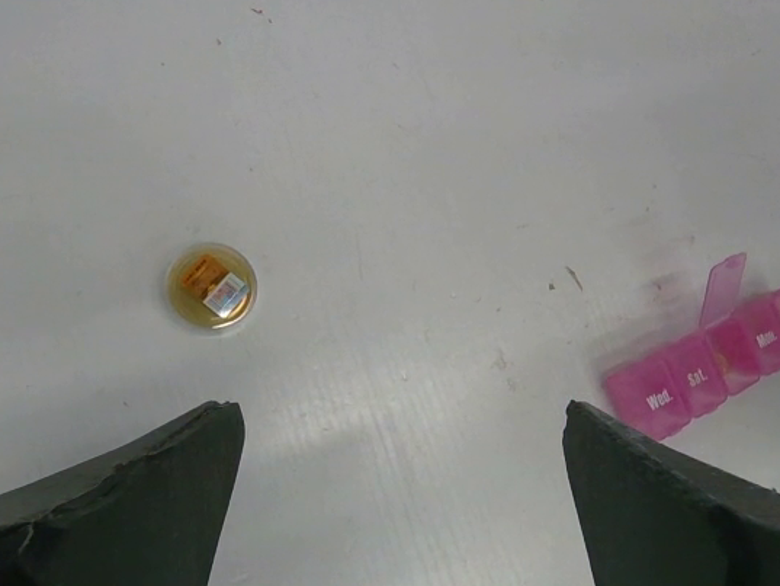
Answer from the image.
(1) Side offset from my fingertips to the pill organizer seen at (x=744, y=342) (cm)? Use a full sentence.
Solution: Compared with the fingertips, the pill organizer seen at (x=744, y=342) sits off to the side by 19.0 cm right.
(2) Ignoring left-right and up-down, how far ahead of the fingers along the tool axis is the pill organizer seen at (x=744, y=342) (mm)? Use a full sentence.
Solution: Depth-wise, along the approach, the pill organizer seen at (x=744, y=342) lies in front of the fingers by 122 mm.
